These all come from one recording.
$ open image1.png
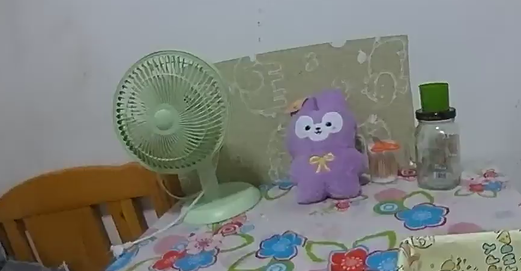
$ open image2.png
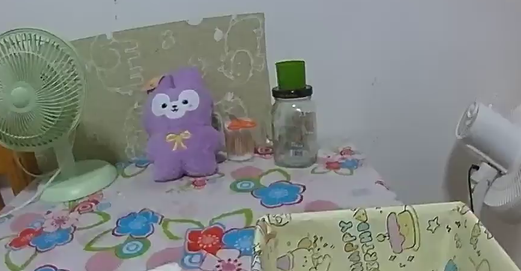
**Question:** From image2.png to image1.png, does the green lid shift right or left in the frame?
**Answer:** Right.

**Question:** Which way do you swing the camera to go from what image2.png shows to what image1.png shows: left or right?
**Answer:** Left.

